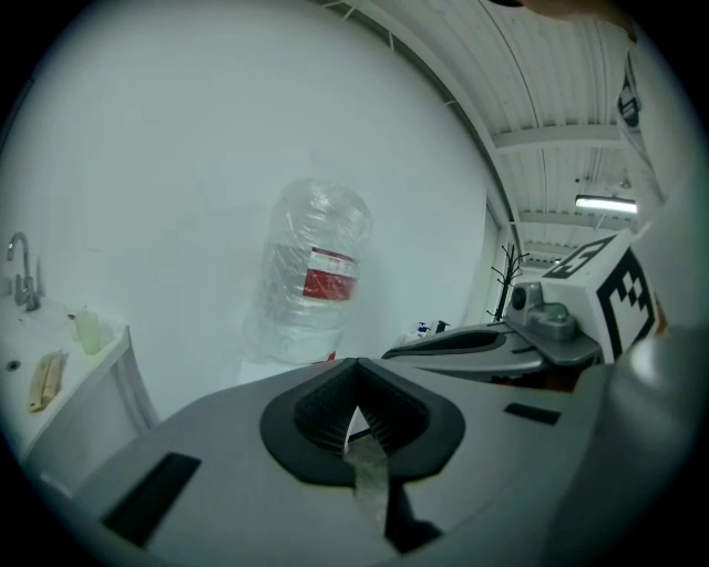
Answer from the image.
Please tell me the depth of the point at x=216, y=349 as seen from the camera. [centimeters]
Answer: around 42.3 cm
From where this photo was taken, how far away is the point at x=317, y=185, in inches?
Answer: around 12.6 in
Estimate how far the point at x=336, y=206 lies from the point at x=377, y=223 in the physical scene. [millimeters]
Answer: around 390 mm
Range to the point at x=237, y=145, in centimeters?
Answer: around 35.9 cm
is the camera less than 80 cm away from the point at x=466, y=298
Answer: no
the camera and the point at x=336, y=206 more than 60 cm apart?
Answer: no
